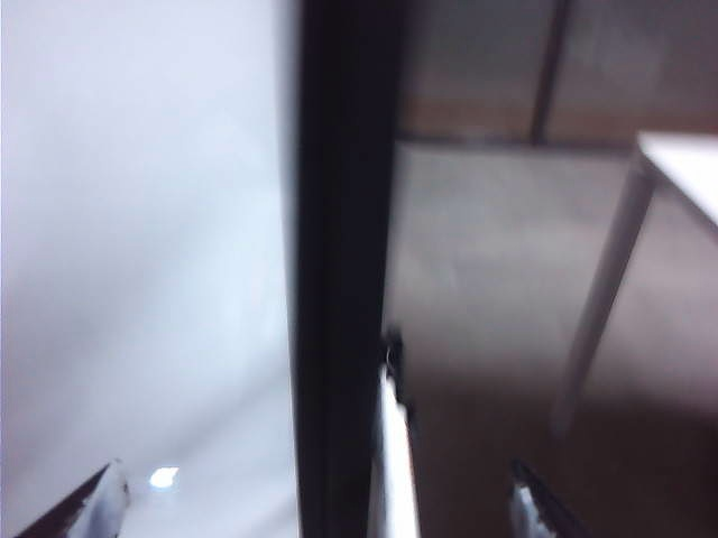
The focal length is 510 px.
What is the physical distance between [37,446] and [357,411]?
0.584ft

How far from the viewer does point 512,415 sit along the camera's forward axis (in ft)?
4.476

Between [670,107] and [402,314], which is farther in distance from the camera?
[670,107]

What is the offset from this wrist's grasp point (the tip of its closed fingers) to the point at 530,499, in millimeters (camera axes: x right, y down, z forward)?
(36, 2, -10)

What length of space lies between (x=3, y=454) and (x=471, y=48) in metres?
2.643

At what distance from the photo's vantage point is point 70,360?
0.778 ft

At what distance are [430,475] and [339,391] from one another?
110.6cm

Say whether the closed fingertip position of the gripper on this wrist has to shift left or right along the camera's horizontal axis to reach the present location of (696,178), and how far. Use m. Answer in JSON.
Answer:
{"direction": "right", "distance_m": 0.523}

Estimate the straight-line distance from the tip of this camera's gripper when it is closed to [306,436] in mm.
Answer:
162

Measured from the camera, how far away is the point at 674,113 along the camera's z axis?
2.631 m

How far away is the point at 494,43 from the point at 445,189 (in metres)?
0.762

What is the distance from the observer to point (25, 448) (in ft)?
0.891

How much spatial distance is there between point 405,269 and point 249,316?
5.560ft

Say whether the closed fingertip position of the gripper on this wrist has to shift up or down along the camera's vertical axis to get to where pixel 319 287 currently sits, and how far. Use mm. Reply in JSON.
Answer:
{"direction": "up", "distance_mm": 29}

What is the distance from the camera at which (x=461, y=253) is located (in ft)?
6.580

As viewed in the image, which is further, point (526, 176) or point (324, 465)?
point (526, 176)

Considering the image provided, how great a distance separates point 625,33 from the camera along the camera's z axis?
8.052ft

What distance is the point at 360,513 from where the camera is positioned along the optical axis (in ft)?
0.894

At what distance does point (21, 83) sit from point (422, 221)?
2078 mm

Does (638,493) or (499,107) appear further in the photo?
(499,107)

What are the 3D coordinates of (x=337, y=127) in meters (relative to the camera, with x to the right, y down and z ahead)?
(-0.009, -0.044, 0.159)

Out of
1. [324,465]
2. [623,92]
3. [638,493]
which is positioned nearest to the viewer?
[324,465]

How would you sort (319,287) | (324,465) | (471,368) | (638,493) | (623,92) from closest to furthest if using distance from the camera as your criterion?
1. (319,287)
2. (324,465)
3. (638,493)
4. (471,368)
5. (623,92)

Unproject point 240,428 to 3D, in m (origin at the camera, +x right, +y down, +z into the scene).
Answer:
(-0.064, 0.083, 0.263)

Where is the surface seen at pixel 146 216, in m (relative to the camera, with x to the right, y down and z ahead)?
(-0.084, -0.019, 0.195)

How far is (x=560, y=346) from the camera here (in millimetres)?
1582

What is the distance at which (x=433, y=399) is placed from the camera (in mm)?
1396
